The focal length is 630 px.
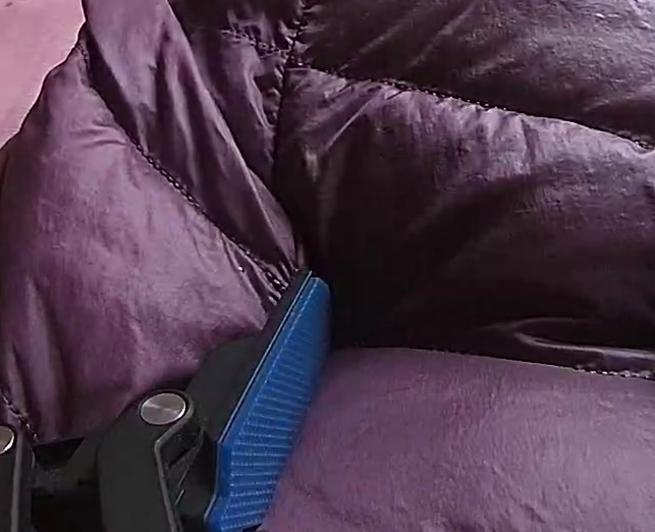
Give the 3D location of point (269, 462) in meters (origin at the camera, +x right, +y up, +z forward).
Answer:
(-0.010, -0.031, 0.096)

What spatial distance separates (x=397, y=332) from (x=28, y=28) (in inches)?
9.57

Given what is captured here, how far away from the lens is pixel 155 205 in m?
0.13

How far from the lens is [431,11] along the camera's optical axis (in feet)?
0.42

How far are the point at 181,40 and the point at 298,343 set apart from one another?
0.08 metres

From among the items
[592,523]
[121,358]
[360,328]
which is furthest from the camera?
[360,328]

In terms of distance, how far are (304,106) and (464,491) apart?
0.278 ft

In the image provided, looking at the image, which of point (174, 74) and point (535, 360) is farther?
point (174, 74)

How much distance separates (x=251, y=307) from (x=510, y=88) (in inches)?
2.76

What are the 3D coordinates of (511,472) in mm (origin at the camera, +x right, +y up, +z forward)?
(27, -33, 92)

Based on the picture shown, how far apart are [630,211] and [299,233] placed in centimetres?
6.7

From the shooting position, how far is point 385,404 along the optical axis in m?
0.11

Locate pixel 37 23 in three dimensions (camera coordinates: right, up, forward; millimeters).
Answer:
(-148, 104, 265)

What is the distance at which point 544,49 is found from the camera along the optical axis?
12.1cm

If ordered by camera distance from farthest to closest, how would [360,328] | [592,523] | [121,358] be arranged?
[360,328] > [121,358] > [592,523]

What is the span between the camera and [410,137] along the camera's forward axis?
12.4cm

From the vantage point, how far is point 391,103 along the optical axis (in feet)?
0.42

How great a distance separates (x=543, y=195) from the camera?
0.369ft

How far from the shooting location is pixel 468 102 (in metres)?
0.12

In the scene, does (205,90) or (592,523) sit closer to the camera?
(592,523)

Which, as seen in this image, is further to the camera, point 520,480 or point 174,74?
point 174,74

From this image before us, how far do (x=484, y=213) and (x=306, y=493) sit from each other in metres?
0.06

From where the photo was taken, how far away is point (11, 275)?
0.12m
